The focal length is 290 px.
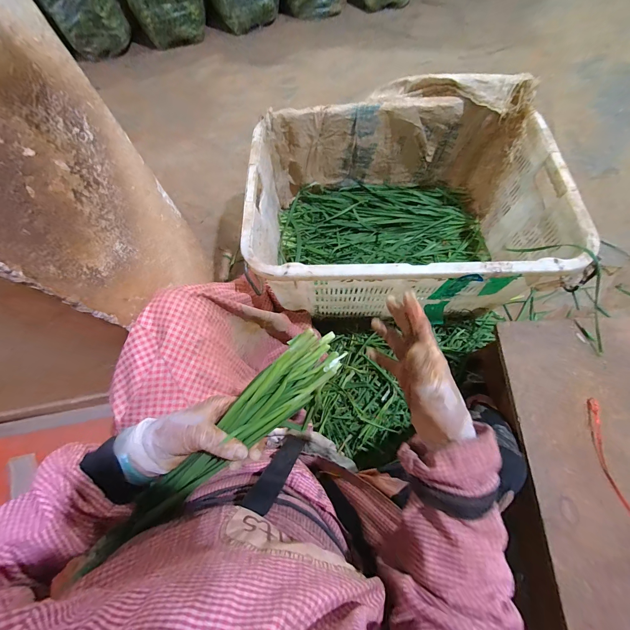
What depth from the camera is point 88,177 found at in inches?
14.97

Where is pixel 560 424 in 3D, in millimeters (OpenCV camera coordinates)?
(434, 194, 508)

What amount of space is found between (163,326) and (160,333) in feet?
0.036

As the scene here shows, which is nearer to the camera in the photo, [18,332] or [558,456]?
[18,332]

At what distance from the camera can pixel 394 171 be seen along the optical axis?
32.31 inches

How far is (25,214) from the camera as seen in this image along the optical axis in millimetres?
277

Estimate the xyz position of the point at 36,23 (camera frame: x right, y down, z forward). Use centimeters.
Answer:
(-33.8, -35.3, 34.9)

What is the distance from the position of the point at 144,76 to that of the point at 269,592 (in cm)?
171.4

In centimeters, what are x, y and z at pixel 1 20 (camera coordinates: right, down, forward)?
(-32.6, -30.6, 29.9)

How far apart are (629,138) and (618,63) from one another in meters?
0.314

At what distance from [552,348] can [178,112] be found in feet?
4.605

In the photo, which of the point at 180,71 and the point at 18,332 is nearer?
the point at 18,332

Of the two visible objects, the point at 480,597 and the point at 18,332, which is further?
the point at 18,332

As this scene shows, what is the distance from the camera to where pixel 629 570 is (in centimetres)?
43.3

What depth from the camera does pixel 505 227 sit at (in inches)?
29.51

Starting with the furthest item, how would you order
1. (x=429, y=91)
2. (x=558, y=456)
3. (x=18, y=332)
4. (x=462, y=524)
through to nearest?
(x=429, y=91) > (x=558, y=456) > (x=18, y=332) > (x=462, y=524)

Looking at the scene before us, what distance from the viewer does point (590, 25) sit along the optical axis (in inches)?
45.19

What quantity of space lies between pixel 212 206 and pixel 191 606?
3.704 ft

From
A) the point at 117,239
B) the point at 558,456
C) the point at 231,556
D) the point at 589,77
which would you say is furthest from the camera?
the point at 589,77

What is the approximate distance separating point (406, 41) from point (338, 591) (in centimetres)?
180.5

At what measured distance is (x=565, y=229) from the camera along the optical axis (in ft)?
1.887

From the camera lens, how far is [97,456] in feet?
0.950

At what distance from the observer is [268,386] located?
0.290 m
